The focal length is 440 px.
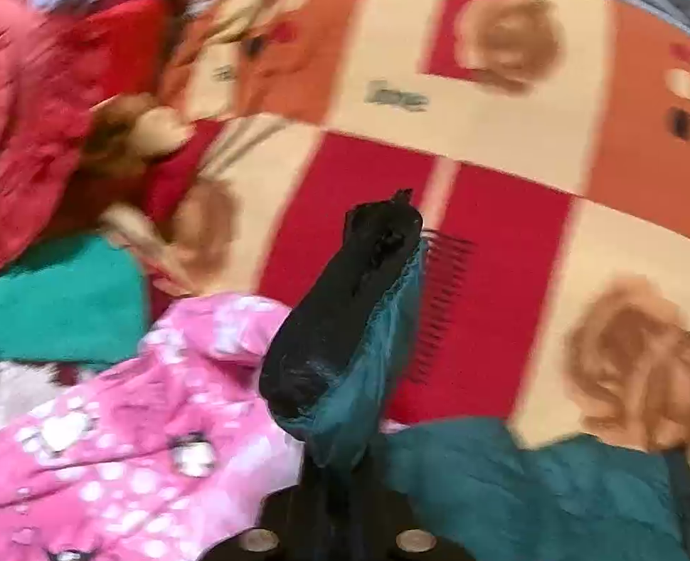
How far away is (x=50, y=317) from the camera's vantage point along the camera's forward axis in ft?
0.861

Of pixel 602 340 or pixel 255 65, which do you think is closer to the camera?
pixel 602 340

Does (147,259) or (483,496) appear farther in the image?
(147,259)

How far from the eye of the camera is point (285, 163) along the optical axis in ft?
1.407

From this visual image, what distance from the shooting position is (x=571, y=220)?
363 mm

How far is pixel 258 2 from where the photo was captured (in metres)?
0.433

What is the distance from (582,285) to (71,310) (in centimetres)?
42.1

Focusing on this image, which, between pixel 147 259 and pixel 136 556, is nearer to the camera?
pixel 136 556

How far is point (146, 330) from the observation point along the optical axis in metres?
0.323

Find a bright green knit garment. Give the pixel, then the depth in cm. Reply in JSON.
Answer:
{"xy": [40, 305], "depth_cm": 26.1}

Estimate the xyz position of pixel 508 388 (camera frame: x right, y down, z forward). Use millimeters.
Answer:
(143, 90, 353)

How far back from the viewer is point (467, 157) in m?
0.396

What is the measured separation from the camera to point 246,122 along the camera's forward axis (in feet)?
1.415

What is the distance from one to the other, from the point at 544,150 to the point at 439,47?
145 mm

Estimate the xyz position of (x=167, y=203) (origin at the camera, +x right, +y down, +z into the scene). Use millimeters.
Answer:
(-180, -83, 419)

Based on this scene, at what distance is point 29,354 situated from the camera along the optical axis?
241mm

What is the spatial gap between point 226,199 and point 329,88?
0.513 feet

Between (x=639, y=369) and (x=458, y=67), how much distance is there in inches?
13.05
